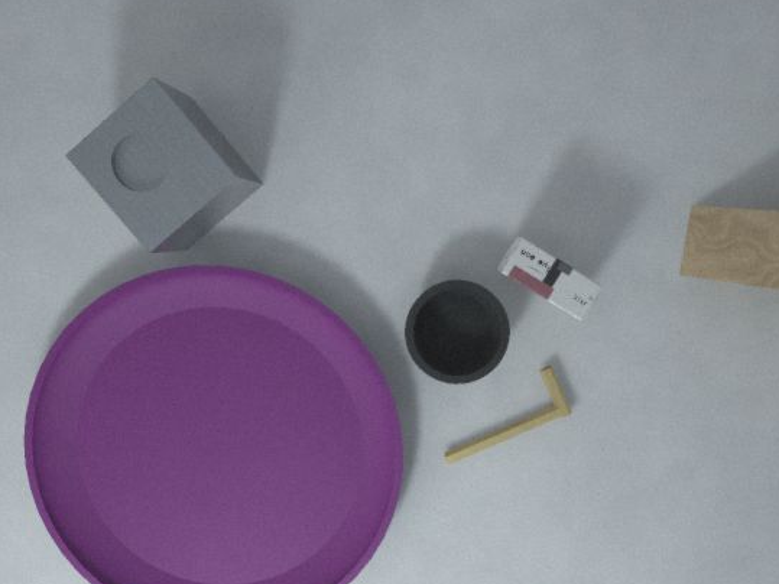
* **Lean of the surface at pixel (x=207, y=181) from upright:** 90 degrees
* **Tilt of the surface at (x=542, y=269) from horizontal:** 0 degrees
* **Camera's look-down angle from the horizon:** 84 degrees
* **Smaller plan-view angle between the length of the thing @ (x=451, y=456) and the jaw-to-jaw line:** 26 degrees
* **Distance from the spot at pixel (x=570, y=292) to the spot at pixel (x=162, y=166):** 223 millimetres
